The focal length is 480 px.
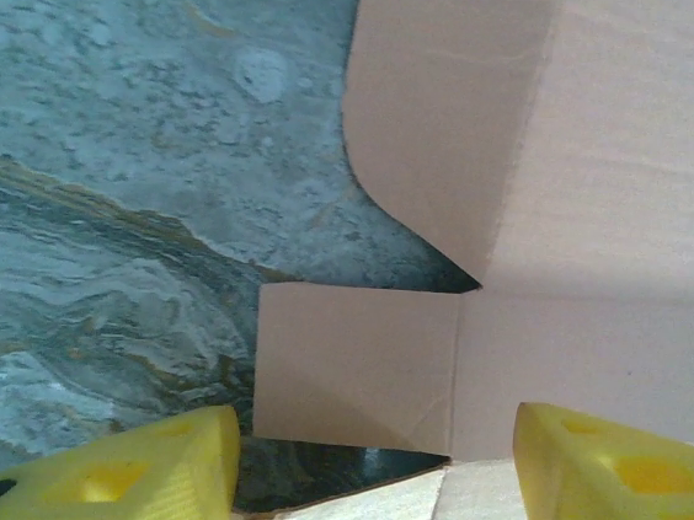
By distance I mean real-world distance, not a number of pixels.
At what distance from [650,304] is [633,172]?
36mm

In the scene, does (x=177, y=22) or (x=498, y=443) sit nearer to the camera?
(x=177, y=22)

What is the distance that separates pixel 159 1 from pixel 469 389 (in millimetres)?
103

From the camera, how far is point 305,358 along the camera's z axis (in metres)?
0.107

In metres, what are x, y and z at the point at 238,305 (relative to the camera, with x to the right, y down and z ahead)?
(-0.024, 0.010, 0.109)

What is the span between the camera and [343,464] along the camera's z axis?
129 millimetres

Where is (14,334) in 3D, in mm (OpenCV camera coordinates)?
(-67, 15, 99)

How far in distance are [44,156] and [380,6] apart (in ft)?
0.235

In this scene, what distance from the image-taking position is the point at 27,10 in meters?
0.085

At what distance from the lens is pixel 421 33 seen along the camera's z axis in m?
0.097

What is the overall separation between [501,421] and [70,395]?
3.82 inches

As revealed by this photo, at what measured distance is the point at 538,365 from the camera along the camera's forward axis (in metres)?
0.117

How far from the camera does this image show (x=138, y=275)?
0.335ft

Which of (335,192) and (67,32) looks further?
(335,192)

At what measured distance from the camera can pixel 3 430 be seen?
0.104 meters

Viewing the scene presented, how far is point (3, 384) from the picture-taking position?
0.101 m

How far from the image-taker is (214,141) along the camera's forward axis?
0.323 feet

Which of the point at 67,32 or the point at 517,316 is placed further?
the point at 517,316

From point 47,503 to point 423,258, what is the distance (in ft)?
0.280

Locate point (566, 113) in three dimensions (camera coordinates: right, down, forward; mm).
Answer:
(50, -33, 107)

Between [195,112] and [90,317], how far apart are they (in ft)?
0.156
